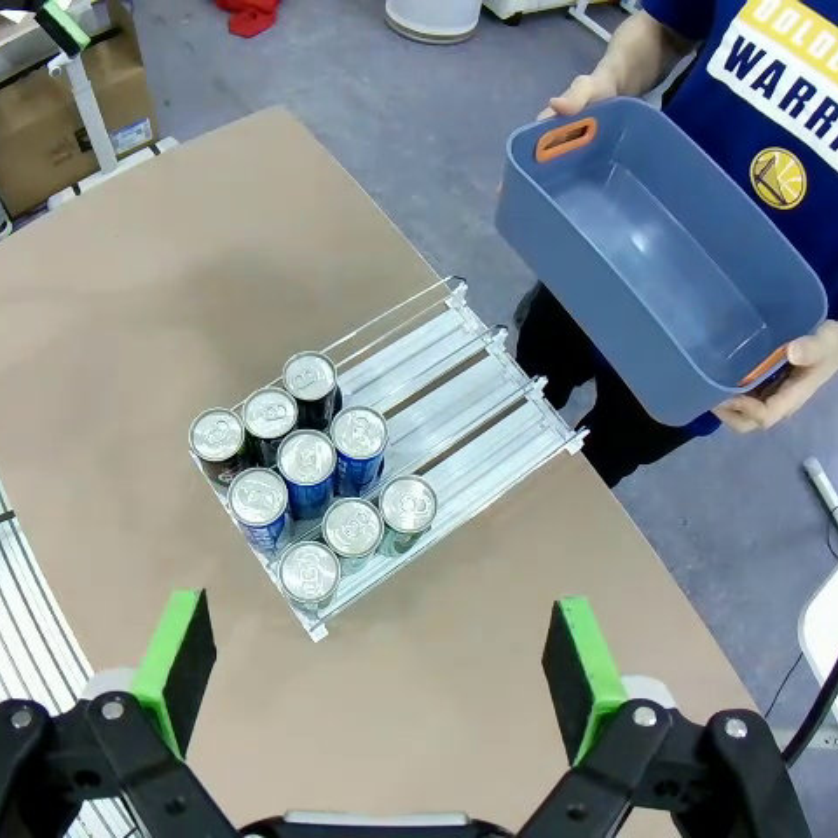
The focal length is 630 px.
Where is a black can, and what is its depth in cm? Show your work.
Position in the image: (309, 376)
Edges: (293, 396), (337, 386)
Apparent size = sqrt((337 - 293)^2 + (396 - 386)^2) = 45 px
Real size ≈ 4.2 cm
Depth = focal length * real size / apparent size = 630 * 4.2 / 45 = 58.8 cm
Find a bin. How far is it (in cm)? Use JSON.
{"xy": [667, 262], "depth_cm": 55.3}
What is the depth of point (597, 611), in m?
0.654
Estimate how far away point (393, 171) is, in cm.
195.1
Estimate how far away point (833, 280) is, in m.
0.499
